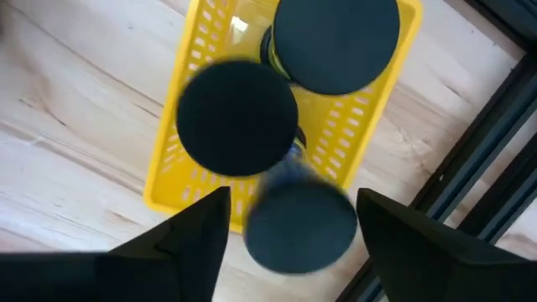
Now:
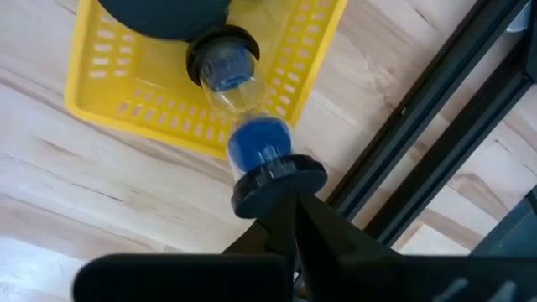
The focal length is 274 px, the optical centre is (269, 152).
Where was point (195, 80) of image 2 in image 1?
hidden
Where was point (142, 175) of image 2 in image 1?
hidden
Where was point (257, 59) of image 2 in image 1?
[304, 147]
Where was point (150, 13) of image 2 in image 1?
[226, 153]
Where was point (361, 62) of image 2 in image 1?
[396, 135]
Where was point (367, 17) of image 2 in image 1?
[400, 95]
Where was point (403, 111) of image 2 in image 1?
[441, 178]
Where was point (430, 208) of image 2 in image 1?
hidden
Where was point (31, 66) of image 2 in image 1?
[108, 152]
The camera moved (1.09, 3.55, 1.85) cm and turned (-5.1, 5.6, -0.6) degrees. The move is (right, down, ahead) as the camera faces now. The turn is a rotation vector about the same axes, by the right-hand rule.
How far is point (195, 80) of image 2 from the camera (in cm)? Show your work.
In image 1: hidden, so can't triangulate
Depth: about 15.3 cm
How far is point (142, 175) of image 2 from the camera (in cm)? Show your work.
In image 1: hidden, so can't triangulate
Depth: about 20.8 cm
